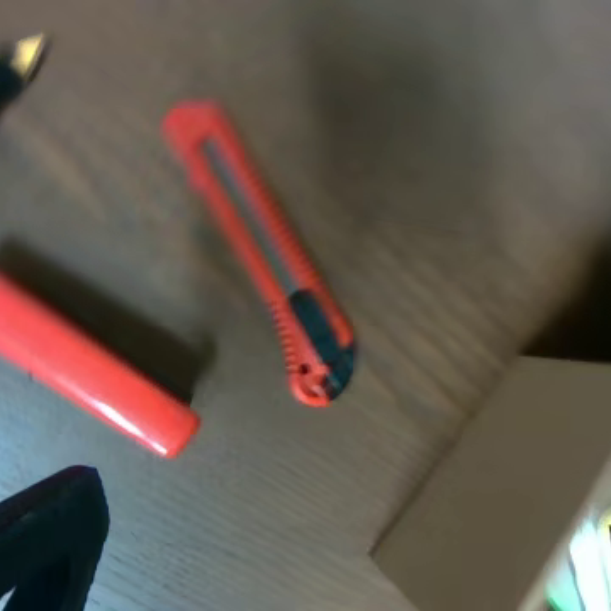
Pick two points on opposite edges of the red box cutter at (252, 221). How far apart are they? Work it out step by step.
Physical size ≈ 14.8 cm
Endpoints: (193, 101), (339, 395)
Size in pixels = √((339 - 193)² + (395 - 101)²) = 328 px
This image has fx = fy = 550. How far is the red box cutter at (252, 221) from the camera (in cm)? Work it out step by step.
Depth = focal length × physical size / size in pixels = 550 × 14.8 / 328 = 24.8 cm
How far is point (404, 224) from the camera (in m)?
0.287
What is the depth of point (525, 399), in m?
0.272
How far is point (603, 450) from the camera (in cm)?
21.1
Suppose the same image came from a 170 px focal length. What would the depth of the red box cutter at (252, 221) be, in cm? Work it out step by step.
Depth = focal length × physical size / size in pixels = 170 × 14.8 / 328 = 7.7 cm
